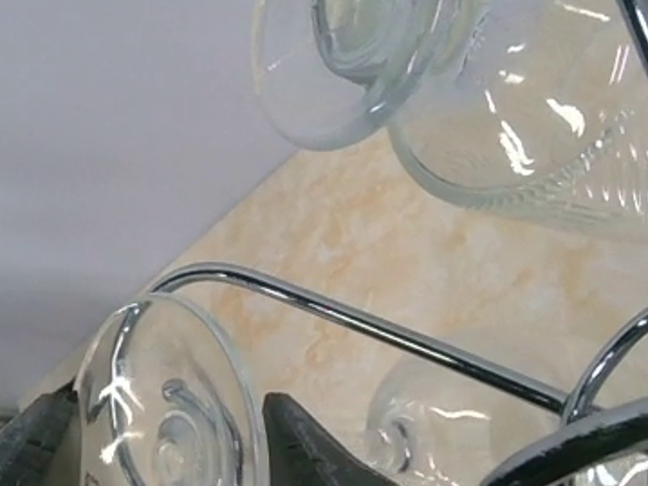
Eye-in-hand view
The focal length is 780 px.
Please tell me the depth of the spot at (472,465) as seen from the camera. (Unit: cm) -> The camera is 49.6 centimetres from the spot at (472,465).
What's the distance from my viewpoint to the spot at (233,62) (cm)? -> Around 58.4 centimetres.
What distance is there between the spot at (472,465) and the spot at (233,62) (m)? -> Around 0.325 metres, point to point.
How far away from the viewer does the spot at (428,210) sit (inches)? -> 22.4 inches or so.
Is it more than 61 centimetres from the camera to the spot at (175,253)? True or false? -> True.
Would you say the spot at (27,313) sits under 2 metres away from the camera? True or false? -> True.
